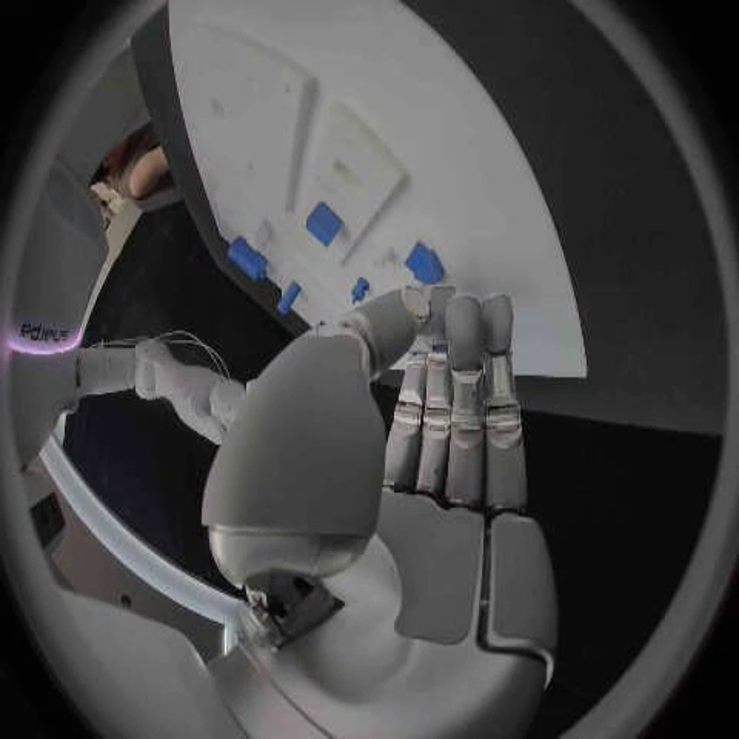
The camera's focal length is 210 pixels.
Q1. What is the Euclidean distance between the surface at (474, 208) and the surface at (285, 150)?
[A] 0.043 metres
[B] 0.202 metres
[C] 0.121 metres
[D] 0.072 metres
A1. C

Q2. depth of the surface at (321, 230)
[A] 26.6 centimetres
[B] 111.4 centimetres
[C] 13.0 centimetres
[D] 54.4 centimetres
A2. C

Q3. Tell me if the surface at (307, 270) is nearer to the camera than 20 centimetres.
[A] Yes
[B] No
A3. B

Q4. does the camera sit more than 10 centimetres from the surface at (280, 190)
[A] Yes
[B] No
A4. A

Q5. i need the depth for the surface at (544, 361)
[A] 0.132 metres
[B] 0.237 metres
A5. A

